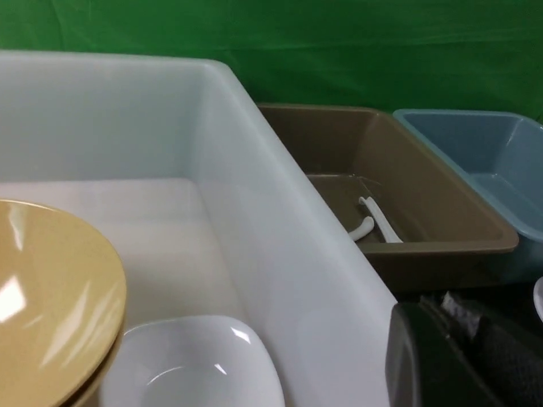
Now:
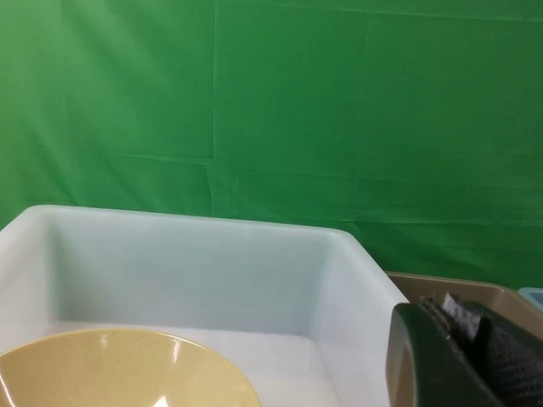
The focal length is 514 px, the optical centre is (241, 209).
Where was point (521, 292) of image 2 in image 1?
[395, 115]
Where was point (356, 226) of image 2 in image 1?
[233, 54]
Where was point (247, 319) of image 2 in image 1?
[122, 165]
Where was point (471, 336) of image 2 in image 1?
on the gripper
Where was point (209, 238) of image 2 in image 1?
[64, 79]
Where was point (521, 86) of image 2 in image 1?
out of view
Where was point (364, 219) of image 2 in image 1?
[241, 46]
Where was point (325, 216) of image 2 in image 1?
[199, 45]
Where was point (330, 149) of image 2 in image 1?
out of view
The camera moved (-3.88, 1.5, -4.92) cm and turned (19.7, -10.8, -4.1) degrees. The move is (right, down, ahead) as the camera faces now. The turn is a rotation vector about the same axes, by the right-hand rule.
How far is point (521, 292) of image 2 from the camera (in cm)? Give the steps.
Same point in image 1: (395, 115)
Lens distortion: small
Without the rotation = (395, 115) rotated by (-19.7, 10.8, 4.1) degrees = (510, 310)
Parallax in y = 310 - 292 = 18 px
Pixels from centre = 310 - 209 = 101 px
Depth = (focal length · move down - pixels from centre · move ahead) / parallax = (514 · 1.5 - 101 · (-4.92)) / 18 = (771 - (-496.92)) / 18 = 1267.92 / 18 = 70.4 cm
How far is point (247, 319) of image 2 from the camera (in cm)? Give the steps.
Same point in image 1: (122, 165)
Lens distortion: small
Without the rotation = (122, 165) rotated by (-19.7, 10.8, 4.1) degrees = (217, 339)
Parallax in x = 217 - 247 = -30 px
Pixels from centre = 217 - 241 = -24 px
Depth = (focal length · move right - pixels from centre · move ahead) / parallax = (514 · (-3.88) - (-24) · (-4.92)) / (-30) = (-1994.32 - 118.08) / (-30) = -2112.4 / (-30) = 70.4 cm
